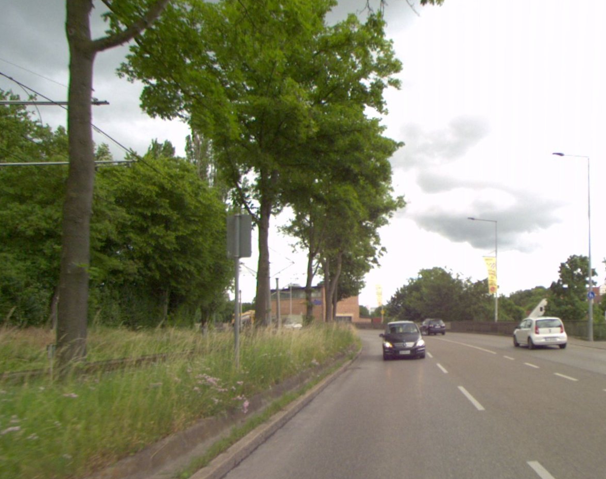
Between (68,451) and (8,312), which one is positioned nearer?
(68,451)

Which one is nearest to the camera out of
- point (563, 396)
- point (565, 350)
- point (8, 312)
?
point (563, 396)

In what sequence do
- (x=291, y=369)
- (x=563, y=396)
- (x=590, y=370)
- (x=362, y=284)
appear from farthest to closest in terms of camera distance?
(x=362, y=284), (x=590, y=370), (x=291, y=369), (x=563, y=396)

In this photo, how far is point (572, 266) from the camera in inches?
1521

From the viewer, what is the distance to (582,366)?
12762 millimetres

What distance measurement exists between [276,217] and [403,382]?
659 cm

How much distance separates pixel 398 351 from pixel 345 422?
10.8 meters

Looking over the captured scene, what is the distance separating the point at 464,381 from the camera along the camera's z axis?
456 inches

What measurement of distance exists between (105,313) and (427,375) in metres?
24.2

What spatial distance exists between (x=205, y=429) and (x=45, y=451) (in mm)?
2130

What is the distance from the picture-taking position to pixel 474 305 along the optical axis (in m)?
59.0

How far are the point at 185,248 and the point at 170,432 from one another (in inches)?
1514

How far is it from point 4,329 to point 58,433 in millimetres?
22581

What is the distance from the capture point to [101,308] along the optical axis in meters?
31.3

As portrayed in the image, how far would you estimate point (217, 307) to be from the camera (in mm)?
67123

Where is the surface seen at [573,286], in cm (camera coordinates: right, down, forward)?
(2435, 391, 3826)

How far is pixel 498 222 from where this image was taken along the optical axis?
41.3 meters

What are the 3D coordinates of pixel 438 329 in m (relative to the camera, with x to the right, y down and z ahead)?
(12.41, 7.98, 40.19)

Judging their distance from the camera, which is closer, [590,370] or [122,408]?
[122,408]

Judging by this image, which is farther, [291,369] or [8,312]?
[8,312]

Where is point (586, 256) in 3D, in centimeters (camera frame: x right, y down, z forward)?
(2600, 121, 3927)

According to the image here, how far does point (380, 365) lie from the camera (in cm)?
1743

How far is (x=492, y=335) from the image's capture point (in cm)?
3528
